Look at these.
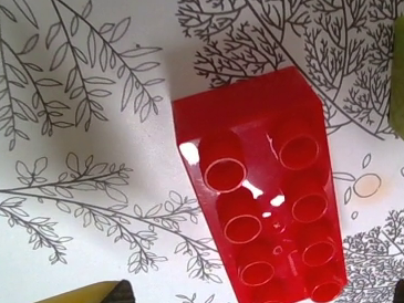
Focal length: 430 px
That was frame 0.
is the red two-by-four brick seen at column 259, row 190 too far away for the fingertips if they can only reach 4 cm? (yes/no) No.
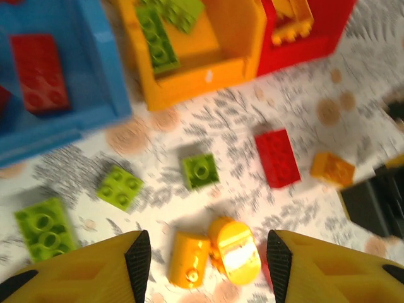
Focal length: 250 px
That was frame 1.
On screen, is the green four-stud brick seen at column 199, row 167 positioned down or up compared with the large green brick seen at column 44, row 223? Up.
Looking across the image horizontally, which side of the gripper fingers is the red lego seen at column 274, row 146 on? Right.
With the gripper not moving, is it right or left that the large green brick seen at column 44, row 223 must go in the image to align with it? Right.
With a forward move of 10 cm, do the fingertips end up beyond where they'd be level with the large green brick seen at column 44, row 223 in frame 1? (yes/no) Yes.
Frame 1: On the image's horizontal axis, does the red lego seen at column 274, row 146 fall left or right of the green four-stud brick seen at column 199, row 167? Right.
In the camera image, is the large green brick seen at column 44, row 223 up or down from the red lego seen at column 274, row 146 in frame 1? Down.
